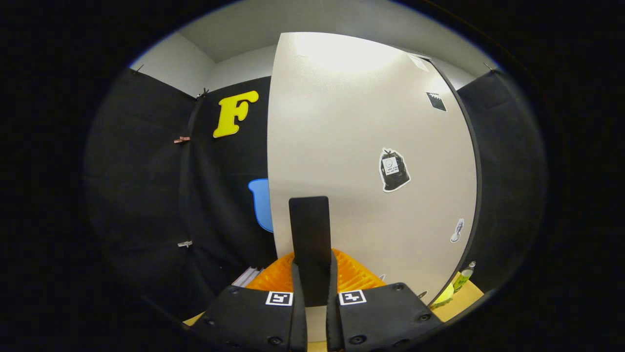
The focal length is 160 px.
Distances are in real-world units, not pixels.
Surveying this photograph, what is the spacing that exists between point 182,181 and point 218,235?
0.45m

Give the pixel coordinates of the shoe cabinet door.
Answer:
(361,146)

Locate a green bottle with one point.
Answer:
(464, 275)

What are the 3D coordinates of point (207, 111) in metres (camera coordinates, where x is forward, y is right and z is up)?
(0.804, -0.771, 0.540)

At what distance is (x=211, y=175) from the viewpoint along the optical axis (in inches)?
30.85

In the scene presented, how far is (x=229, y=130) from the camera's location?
79.6 cm

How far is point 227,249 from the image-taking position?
727 millimetres

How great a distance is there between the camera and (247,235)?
29.44 inches

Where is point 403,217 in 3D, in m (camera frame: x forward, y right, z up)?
(0.163, 0.104, -0.054)

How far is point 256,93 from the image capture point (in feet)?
2.65

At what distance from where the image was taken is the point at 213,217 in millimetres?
758

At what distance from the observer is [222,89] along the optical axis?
2.685 feet

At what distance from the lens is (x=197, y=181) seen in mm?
772

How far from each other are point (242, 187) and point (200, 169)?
336 mm

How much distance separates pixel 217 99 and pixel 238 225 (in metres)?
0.99

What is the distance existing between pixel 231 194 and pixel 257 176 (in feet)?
0.68
